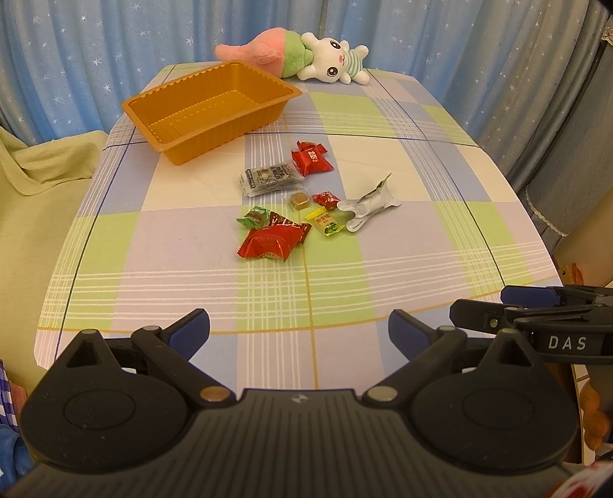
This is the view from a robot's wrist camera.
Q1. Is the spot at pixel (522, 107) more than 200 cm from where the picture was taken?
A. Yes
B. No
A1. B. No

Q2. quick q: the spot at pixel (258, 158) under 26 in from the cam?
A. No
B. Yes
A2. B. Yes

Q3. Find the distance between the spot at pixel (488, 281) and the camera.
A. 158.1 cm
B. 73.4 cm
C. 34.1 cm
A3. C. 34.1 cm

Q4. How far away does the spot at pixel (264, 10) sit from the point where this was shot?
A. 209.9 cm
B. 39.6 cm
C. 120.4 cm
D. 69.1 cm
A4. D. 69.1 cm

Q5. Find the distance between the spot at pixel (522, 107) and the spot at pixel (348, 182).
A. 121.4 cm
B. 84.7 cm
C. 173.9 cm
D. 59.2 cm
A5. A. 121.4 cm

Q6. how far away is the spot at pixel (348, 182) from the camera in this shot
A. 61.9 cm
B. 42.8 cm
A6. B. 42.8 cm

